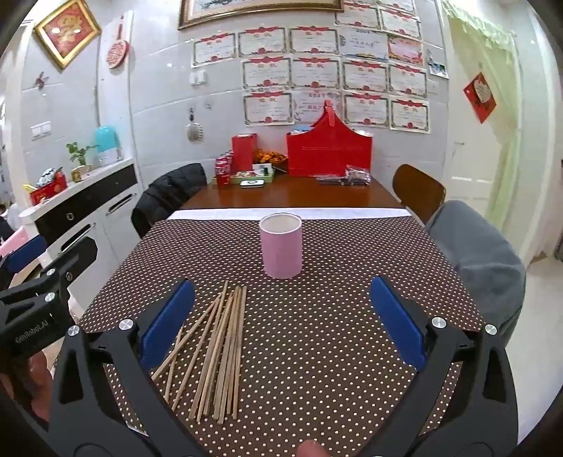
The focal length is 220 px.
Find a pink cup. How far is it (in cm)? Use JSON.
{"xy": [278, 252], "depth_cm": 40.0}
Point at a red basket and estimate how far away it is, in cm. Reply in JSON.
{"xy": [331, 146], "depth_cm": 95.6}
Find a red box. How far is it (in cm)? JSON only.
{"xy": [245, 145], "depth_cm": 105.0}
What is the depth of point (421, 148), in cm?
108.9
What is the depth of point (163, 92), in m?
1.046
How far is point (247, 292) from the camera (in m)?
0.398
